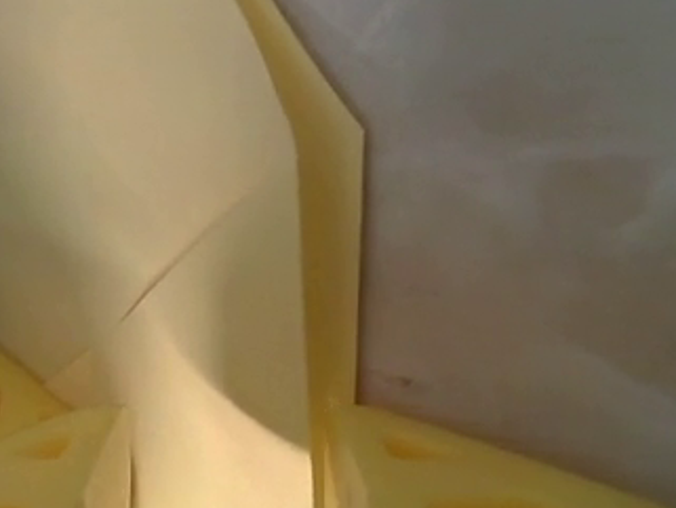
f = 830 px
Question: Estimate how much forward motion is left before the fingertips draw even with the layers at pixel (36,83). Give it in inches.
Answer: Roughly 1.5 in.

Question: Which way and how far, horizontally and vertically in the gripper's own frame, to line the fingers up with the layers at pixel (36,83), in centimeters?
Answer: 2.7 cm to the left, 2.8 cm up.

